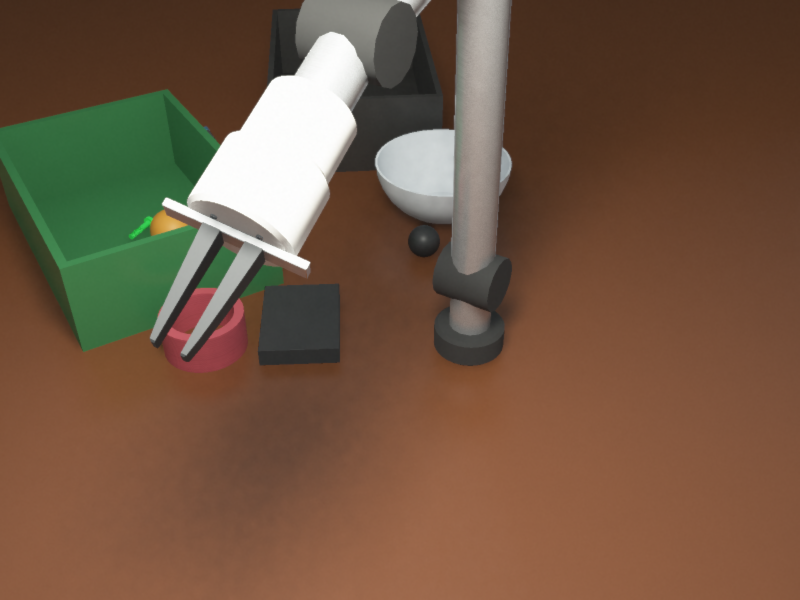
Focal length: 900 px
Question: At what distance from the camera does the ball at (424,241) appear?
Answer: 1185 millimetres or so.

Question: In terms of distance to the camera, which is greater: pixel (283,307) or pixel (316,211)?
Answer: It would be pixel (283,307).

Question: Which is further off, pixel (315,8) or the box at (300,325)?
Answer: The box at (300,325) is further.

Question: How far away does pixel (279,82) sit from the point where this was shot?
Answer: Roughly 619 millimetres from the viewpoint.

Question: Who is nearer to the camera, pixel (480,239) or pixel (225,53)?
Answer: Pretty sure it's pixel (480,239).

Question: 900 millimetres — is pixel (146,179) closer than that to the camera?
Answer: No.

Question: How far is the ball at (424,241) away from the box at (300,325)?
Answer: Close to 220 millimetres.

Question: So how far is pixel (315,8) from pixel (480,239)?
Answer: Approximately 362 millimetres.

